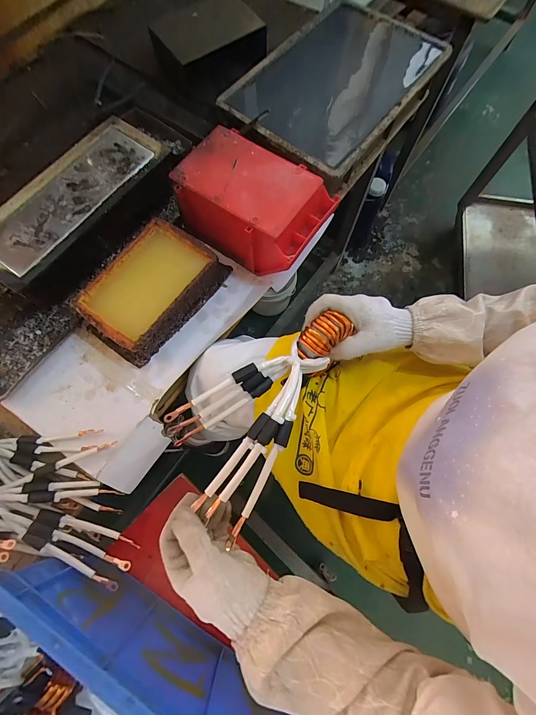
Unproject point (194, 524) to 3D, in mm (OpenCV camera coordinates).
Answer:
(-72, 163, 314)

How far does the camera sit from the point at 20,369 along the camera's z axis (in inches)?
20.31

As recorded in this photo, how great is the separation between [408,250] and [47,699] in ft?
5.694

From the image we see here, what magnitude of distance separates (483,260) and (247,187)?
140.1 cm

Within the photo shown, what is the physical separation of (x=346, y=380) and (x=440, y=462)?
212mm

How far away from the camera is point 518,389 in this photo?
0.241 m

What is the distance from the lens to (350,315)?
0.401 metres

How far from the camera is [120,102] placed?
2.154 ft

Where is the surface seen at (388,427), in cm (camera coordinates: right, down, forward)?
(15.4, 8.9, 41.0)

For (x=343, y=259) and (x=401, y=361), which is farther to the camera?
(x=343, y=259)

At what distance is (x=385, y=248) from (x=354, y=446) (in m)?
1.313

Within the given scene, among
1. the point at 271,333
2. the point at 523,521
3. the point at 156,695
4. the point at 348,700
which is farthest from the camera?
the point at 271,333

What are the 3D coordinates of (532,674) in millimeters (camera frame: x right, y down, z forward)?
(133, 159, 162)

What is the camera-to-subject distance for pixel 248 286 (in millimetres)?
563

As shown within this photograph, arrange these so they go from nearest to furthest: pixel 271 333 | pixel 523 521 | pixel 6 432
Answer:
pixel 523 521 → pixel 6 432 → pixel 271 333

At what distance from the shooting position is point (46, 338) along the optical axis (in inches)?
20.82

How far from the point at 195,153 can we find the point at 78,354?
373 millimetres

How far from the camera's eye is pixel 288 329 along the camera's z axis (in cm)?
128.4

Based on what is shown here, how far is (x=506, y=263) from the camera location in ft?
4.640

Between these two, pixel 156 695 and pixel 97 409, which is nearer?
pixel 156 695

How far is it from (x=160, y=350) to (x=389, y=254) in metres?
1.304

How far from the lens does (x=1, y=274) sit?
18.77 inches

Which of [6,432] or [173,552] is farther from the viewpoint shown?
[6,432]
